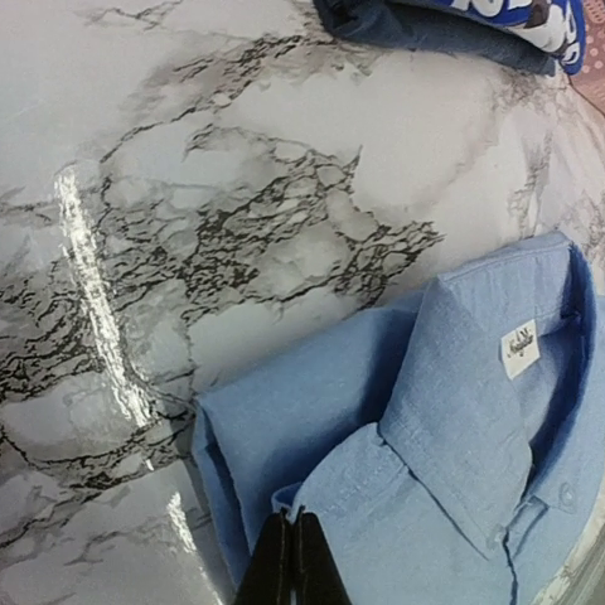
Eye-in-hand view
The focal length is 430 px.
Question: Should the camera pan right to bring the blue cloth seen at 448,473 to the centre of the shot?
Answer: Yes

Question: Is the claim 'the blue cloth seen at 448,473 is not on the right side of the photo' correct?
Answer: No

